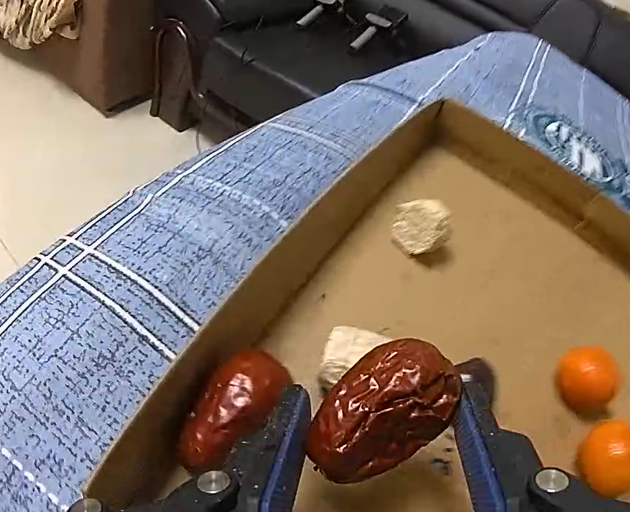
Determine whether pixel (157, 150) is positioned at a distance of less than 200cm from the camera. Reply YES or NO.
YES
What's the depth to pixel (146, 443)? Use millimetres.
117mm
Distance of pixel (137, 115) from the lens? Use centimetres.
144.4cm
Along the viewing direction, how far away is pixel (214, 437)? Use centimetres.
12.5cm
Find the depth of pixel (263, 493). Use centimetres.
7.5cm
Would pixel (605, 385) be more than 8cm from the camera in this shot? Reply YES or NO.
YES
